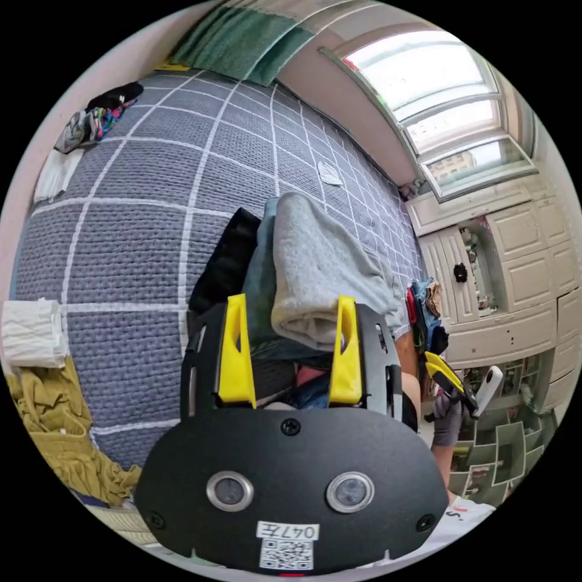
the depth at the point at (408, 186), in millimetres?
around 2208 mm
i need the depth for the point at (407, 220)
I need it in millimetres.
around 2162 mm
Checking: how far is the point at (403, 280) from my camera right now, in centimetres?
around 143.5 cm
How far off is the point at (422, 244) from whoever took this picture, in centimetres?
around 218.4 cm
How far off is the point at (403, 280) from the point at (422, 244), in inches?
around 55.8 in
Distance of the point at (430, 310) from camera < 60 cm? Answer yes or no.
no
